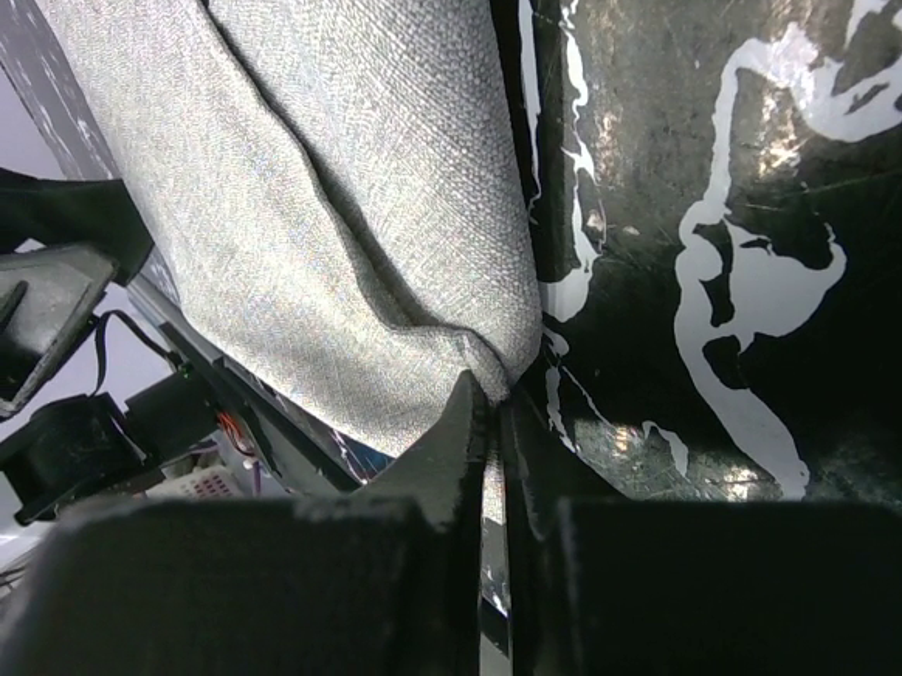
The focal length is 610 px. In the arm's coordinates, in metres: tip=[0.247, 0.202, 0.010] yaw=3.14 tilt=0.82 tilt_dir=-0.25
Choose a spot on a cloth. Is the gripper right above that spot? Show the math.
Cloth: pixel (295, 87)
Spot straight below the gripper: (505, 381)
Offset right in the picture ≈ -0.053 m
Offset up in the picture ≈ 0.063 m
Picture right, in the arm's axes = (cos(yaw), sin(yaw)) = (cos(3.14), sin(3.14)) = (-1.000, 0.002)
Picture up, in the arm's axes = (-sin(yaw), cos(yaw)) = (-0.002, -1.000)
Move = offset right * picture right + offset up * picture up = -0.053 * (-1.000, 0.002) + 0.063 * (-0.002, -1.000) = (0.053, -0.063) m
Goal = tip + move = (0.247, 0.202) + (0.053, -0.063) = (0.300, 0.139) m
Length of the move = sqrt(0.053^2 + (-0.063)^2) = 0.082 m
Lined up (within 0.02 m)? 0.082 >= 0.02, so no
